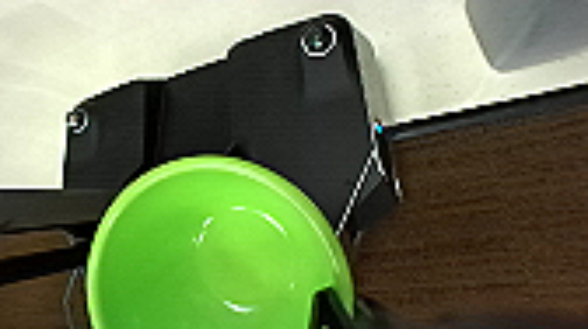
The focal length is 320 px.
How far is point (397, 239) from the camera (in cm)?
68.9
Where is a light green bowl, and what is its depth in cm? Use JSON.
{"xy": [218, 246], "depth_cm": 17.5}
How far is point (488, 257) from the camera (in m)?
0.631
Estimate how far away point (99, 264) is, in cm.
14.9
